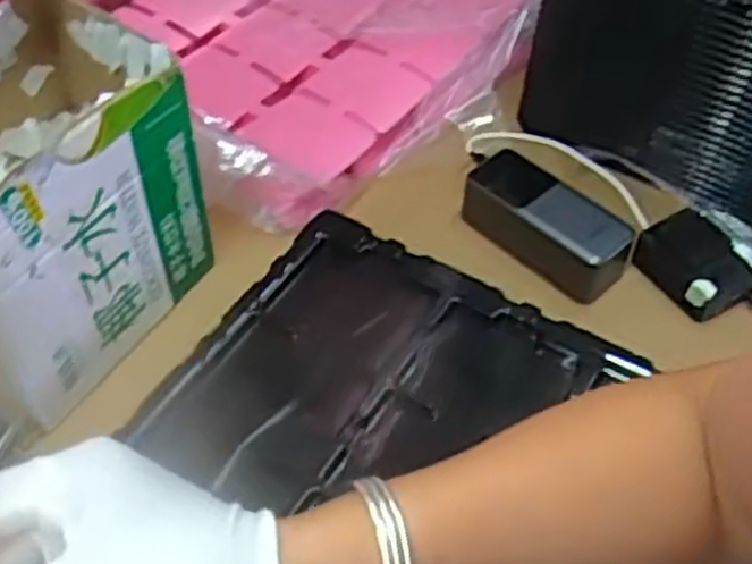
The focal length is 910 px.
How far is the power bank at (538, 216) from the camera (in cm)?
71.7
